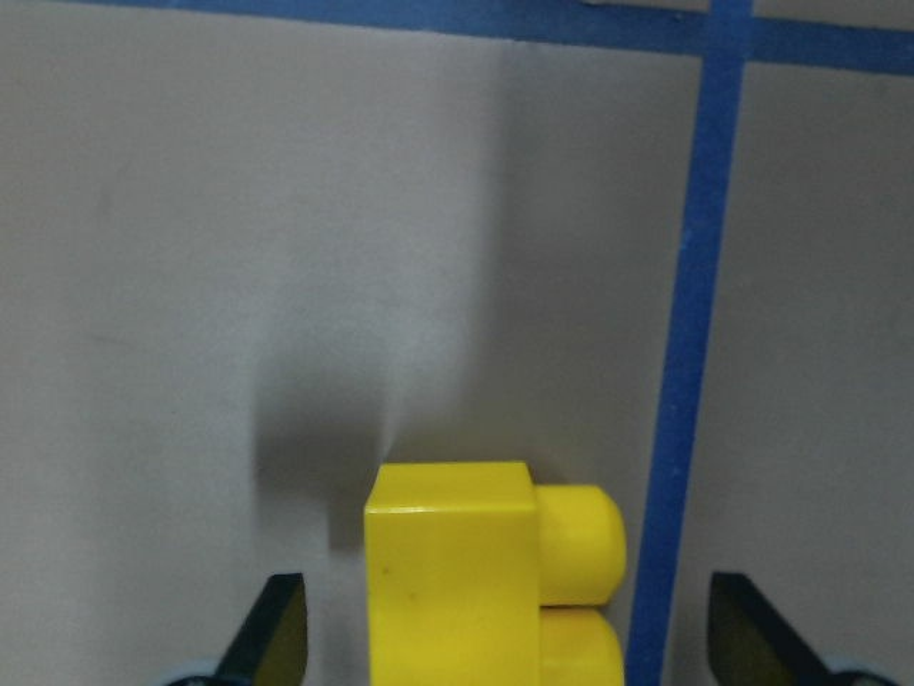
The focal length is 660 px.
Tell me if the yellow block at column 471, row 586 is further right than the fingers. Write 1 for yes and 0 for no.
0

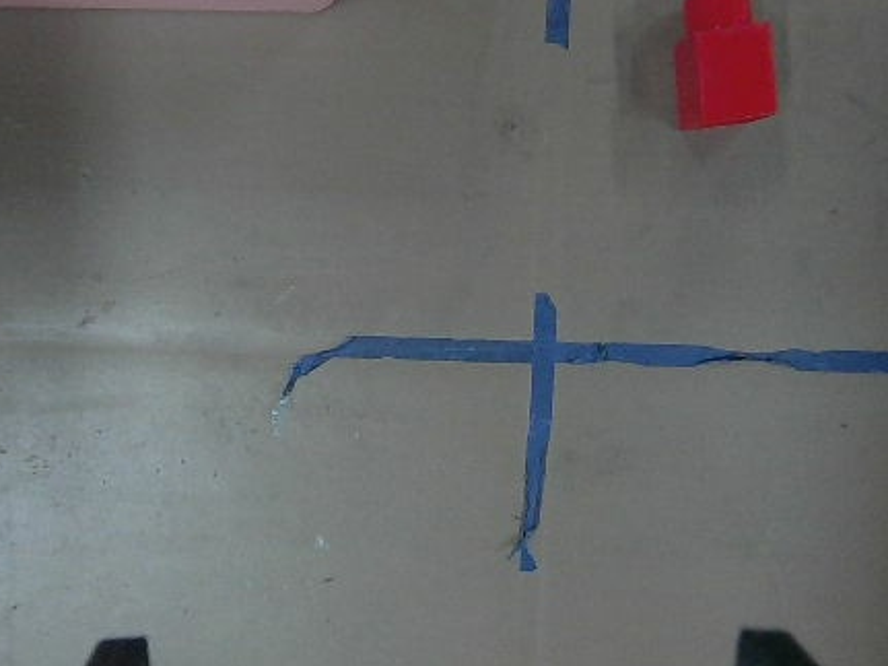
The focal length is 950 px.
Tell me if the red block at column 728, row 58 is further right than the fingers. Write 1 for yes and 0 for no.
1

